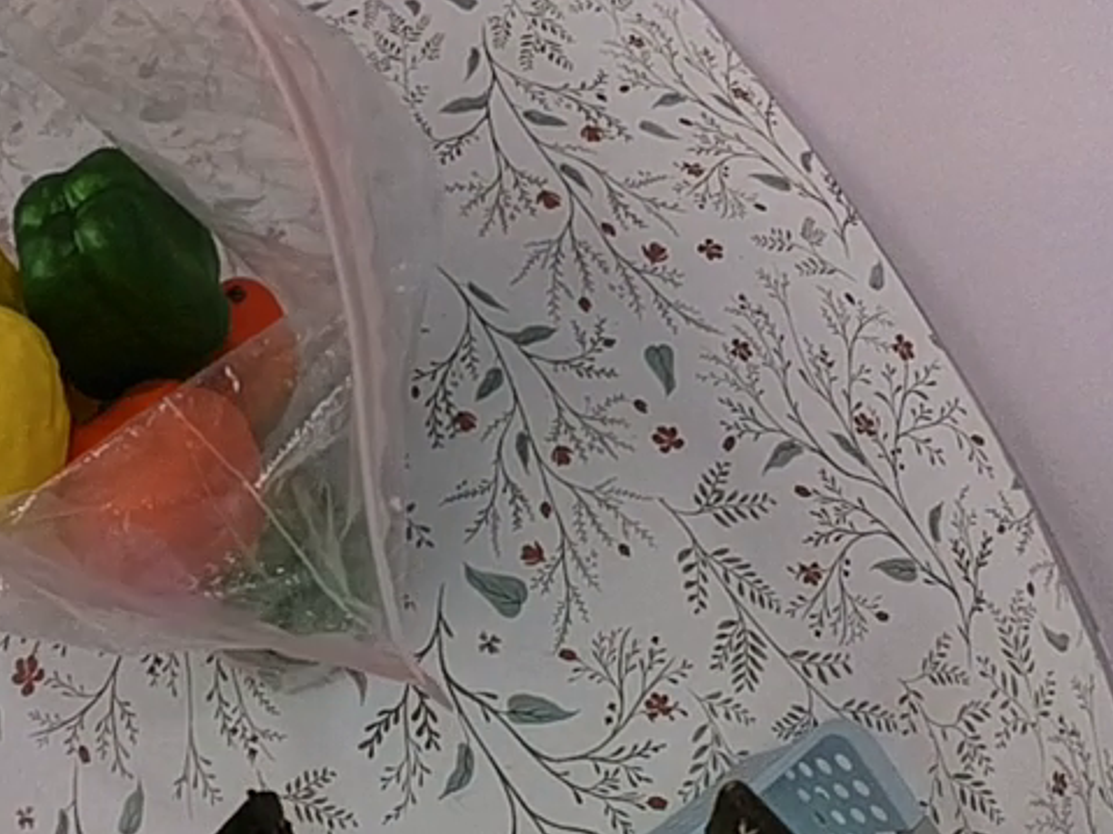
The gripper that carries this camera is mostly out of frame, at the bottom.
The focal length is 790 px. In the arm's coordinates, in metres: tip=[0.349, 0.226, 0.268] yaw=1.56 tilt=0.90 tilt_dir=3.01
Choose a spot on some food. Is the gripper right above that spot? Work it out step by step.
Food: pixel (119, 268)
Spot straight below the gripper: (416, 793)
Error right in the picture ≈ -0.096 m
Error up in the picture ≈ 0.139 m
Picture right, in the arm's axes = (cos(yaw), sin(yaw)) = (cos(1.56), sin(1.56)) = (0.011, 1.000)
Picture up, in the arm's axes = (-sin(yaw), cos(yaw)) = (-1.000, 0.011)
Move = error right × picture right + error up × picture up = -0.096 × (0.011, 1.000) + 0.139 × (-1.000, 0.011) = (-0.140, -0.094) m
Target = tip + move = (0.349, 0.226) + (-0.140, -0.094) = (0.209, 0.132) m
Length of the move = √((-0.140)² + (-0.094)²) = 0.169 m
Lined up (within 0.02 m)? 0.169 ≥ 0.02, so no
